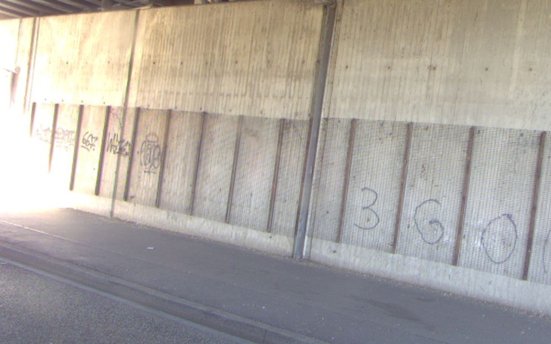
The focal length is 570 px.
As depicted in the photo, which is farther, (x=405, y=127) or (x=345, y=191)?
(x=345, y=191)

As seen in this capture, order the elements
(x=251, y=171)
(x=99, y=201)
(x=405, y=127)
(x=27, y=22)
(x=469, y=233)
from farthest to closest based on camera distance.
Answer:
(x=27, y=22) > (x=99, y=201) > (x=251, y=171) > (x=405, y=127) > (x=469, y=233)

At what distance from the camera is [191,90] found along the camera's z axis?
1223 cm

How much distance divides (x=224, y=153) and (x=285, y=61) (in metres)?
2.12

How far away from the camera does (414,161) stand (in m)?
8.65

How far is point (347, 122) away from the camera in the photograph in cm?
957

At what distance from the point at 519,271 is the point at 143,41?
31.3 feet

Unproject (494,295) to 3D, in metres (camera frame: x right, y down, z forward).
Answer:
(3.08, 1.68, 7.60)

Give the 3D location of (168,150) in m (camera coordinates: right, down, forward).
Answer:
(-2.16, -0.42, 12.49)

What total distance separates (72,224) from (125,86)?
3379mm

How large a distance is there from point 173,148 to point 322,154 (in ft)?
12.7

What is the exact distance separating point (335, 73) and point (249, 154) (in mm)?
2305

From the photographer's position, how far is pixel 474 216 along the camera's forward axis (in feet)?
26.1

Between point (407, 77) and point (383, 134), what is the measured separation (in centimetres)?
95

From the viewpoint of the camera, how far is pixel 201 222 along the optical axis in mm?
11646

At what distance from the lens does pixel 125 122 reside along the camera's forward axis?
1364cm

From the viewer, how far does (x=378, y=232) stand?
898 cm

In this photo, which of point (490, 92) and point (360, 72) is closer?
point (490, 92)

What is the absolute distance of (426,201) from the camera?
8.46m

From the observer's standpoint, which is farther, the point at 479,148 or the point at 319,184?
the point at 319,184

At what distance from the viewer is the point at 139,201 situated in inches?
511

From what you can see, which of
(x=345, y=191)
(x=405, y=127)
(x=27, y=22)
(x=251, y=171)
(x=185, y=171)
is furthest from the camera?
(x=27, y=22)

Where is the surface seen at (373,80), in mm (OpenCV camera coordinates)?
(1618, -1449, 9329)
